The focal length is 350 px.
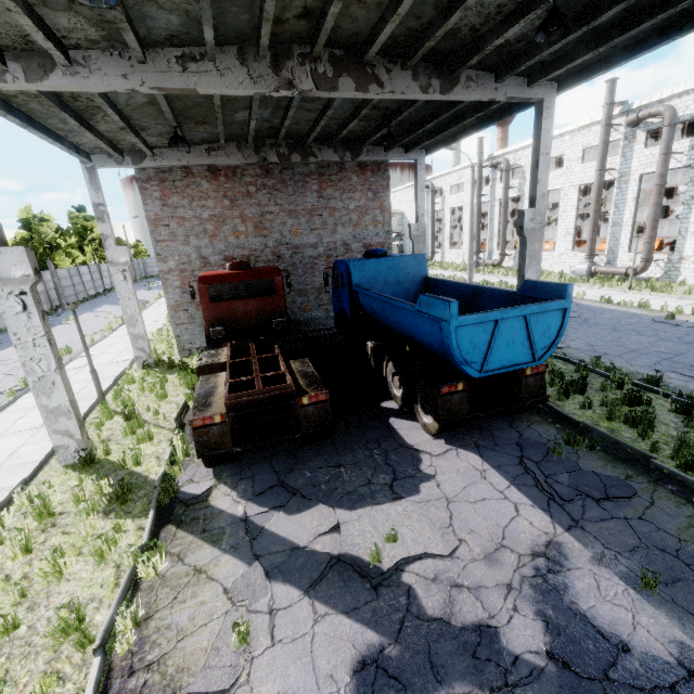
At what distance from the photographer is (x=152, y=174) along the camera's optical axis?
13492 millimetres

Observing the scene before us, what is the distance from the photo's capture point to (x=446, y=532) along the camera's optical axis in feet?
17.8

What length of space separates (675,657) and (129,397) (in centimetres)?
1301

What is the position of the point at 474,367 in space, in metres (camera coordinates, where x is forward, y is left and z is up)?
(6.82, -2.50, -0.39)

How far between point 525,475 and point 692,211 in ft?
82.1

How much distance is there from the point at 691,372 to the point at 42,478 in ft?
55.5

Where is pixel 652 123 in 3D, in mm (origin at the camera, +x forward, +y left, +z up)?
(22156, -19491, 14298)

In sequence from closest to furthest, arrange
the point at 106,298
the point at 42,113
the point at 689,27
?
the point at 689,27 < the point at 42,113 < the point at 106,298

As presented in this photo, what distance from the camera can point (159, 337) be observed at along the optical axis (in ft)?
58.4

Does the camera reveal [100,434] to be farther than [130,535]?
Yes

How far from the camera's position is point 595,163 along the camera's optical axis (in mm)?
25906

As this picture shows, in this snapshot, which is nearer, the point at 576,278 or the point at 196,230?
the point at 196,230

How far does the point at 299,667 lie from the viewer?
389 centimetres

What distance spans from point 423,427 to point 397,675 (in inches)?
196

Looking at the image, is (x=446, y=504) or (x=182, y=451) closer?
(x=446, y=504)

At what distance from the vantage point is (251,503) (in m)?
6.36

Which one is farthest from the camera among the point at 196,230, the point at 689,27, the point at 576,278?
the point at 576,278

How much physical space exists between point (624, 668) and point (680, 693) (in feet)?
1.45

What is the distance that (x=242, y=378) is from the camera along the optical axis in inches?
310

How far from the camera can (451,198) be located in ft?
142

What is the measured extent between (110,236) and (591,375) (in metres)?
17.1

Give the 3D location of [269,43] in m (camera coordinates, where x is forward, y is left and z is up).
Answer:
(7.17, 1.60, 6.26)

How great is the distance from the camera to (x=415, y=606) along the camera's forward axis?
14.5 ft
